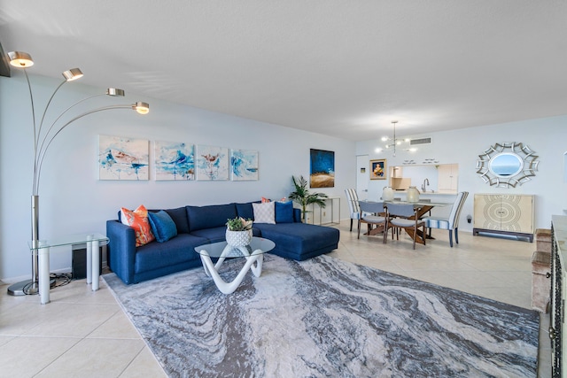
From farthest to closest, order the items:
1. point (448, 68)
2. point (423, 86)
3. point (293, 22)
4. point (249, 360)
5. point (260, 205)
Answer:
point (260, 205) → point (423, 86) → point (448, 68) → point (293, 22) → point (249, 360)

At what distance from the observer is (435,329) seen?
2.11m

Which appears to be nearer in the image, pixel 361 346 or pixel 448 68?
pixel 361 346

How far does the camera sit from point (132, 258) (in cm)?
290

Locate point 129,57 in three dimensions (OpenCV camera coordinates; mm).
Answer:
(-1579, -1356, 2652)

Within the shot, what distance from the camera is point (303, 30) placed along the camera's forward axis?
2.16m

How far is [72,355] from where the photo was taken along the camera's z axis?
1.78 metres

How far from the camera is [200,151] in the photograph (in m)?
4.55

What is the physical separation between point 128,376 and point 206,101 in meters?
3.61

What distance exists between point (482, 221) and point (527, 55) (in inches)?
166

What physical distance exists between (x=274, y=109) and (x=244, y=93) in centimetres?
92

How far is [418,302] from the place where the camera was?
257 cm

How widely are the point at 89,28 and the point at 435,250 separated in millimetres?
5428

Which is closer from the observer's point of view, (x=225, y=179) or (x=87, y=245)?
(x=87, y=245)

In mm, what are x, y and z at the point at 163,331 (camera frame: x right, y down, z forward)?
(-960, 1141, 2064)

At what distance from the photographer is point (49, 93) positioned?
10.5 ft

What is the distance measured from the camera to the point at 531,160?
5289mm

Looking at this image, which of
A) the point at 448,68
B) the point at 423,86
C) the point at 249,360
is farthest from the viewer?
the point at 423,86

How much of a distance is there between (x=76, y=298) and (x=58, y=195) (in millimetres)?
1439

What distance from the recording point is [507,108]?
4414 millimetres

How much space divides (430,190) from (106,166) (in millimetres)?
7659

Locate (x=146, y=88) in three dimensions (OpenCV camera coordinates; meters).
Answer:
(-1.89, -1.39, 3.56)

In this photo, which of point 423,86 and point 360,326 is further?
point 423,86
